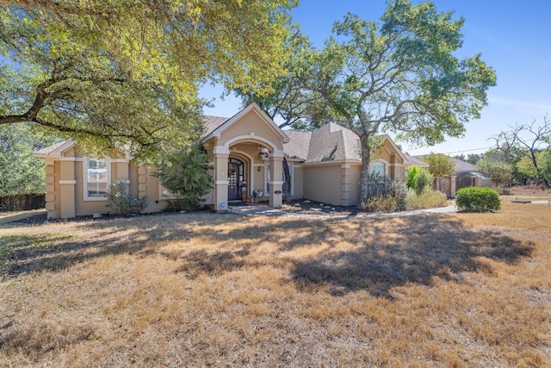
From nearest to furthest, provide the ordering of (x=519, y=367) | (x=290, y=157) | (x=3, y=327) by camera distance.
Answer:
(x=519, y=367) → (x=3, y=327) → (x=290, y=157)

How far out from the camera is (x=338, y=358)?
2.85 m

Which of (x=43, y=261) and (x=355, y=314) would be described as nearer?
(x=355, y=314)

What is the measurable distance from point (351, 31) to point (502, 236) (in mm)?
11235

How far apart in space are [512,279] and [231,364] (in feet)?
16.4

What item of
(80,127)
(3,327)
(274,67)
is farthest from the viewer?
(80,127)

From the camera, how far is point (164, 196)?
14.6 m

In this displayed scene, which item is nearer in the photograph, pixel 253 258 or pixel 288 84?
pixel 253 258

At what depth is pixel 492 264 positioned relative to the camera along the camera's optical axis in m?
5.51

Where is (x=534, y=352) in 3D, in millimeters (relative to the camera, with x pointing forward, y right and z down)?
(2941, 2794, 1813)

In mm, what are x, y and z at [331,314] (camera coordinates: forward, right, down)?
(3656, 757, 1745)

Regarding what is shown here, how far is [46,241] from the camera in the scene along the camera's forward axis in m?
7.66

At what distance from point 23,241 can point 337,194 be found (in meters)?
14.2

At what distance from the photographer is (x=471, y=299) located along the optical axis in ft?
13.3

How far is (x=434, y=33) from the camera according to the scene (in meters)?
12.4

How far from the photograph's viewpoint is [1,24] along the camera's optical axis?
5918mm

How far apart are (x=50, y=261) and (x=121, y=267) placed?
179cm

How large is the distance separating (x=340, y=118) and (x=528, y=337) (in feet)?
46.8

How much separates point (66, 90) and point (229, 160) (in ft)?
35.3

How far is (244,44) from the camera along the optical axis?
5723 millimetres

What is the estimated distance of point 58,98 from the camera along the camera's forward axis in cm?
730

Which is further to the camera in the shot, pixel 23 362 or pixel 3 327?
pixel 3 327

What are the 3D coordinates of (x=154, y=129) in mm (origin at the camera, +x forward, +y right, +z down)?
(8797, -3907, -1752)
